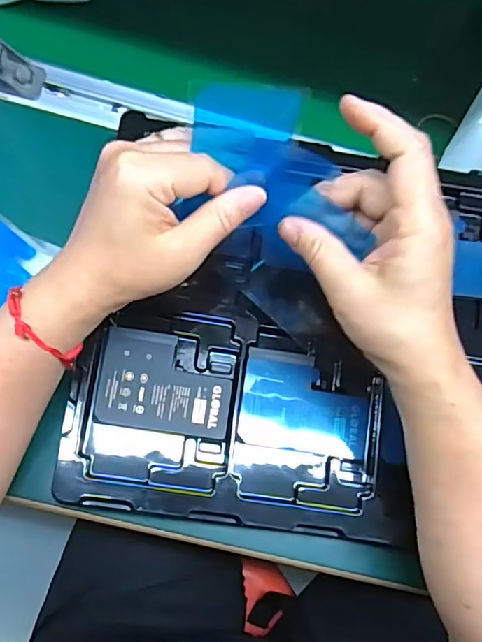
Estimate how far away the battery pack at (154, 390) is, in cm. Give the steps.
Edge pixels: (97, 374), (231, 394)
True size ~ 9.2 cm
Size in the image = sqrt((231 - 97)**2 + (394 - 374)**2) = 135 px
Focal length ~ 530 px
Depth = focal length * true size / size in the image = 530 * 9.2 / 135 = 36.1 cm
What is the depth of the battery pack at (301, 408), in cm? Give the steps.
Edge pixels: (241, 394), (368, 414)
True size ~ 8.9 cm
Size in the image = sqrt((368 - 241)**2 + (414 - 394)**2) = 129 px
Depth = focal length * true size / size in the image = 530 * 8.9 / 129 = 36.6 cm
